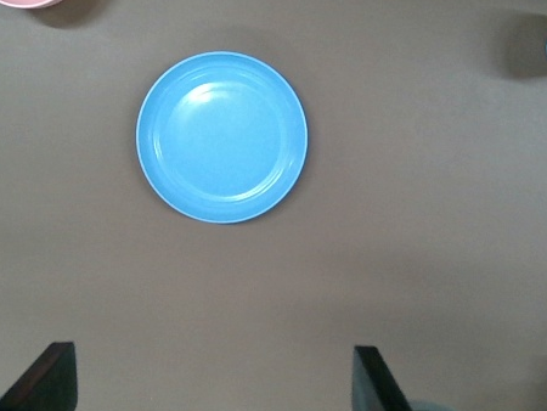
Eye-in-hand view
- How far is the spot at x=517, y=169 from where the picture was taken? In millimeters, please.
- 585 millimeters, roughly.
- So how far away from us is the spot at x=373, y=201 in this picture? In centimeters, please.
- About 58.5 centimeters from the camera.
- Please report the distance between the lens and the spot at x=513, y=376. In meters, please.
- It's roughly 0.631 meters from the lens.
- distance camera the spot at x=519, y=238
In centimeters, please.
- 60.0 centimeters or so.
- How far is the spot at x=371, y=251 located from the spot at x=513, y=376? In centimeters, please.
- 25.4 centimeters or so.
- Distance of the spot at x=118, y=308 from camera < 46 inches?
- yep
